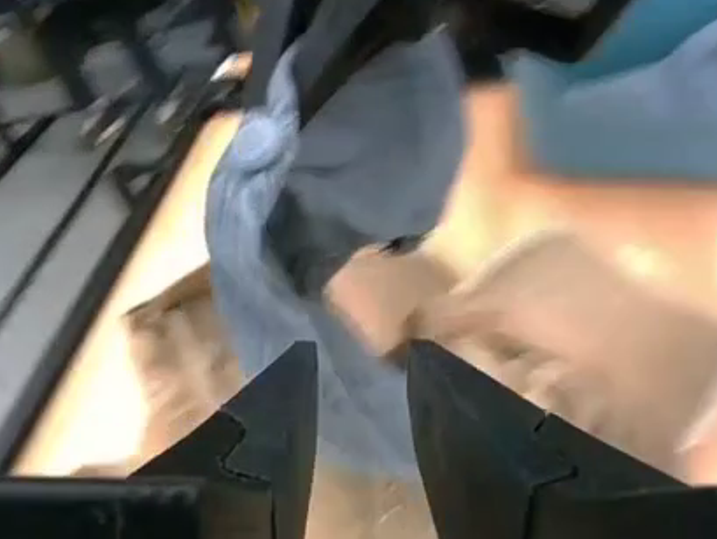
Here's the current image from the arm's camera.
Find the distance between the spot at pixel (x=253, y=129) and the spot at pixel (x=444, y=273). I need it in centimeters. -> 30.3 cm
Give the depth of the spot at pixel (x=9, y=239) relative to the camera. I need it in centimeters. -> 229.9 cm
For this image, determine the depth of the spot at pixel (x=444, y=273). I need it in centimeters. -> 46.1 cm
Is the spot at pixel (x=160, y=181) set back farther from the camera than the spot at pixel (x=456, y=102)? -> Yes
